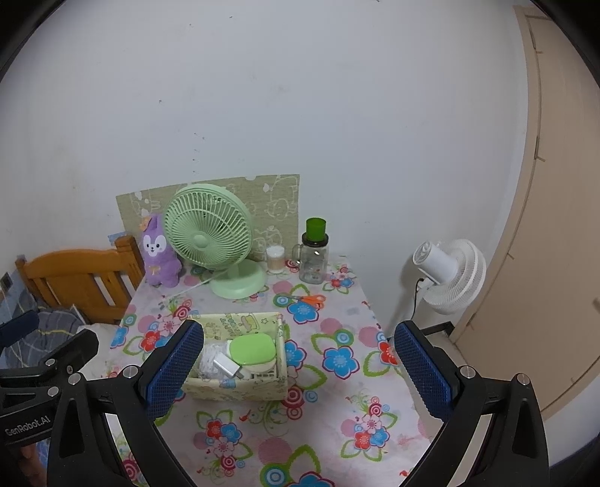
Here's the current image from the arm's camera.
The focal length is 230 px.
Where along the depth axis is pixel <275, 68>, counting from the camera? Somewhere near 44.5cm.
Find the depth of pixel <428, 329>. Pixel <428, 329> sits about 127.6cm away.
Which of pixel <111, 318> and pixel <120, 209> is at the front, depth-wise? Pixel <120, 209> is the nearer one.
